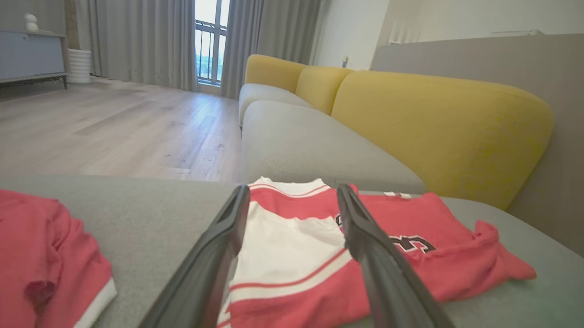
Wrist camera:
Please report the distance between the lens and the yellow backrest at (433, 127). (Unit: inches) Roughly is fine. 30 in.
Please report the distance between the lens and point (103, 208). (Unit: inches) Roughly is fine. 10 in.
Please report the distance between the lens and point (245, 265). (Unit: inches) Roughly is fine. 8 in.
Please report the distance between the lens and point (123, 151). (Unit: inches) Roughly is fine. 47 in.
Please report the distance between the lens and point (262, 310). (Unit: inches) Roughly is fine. 7 in.
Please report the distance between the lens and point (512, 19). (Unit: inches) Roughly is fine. 41 in.
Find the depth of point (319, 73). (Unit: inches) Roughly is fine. 76 in.
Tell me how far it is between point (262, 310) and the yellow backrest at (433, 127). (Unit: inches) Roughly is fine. 33 in.
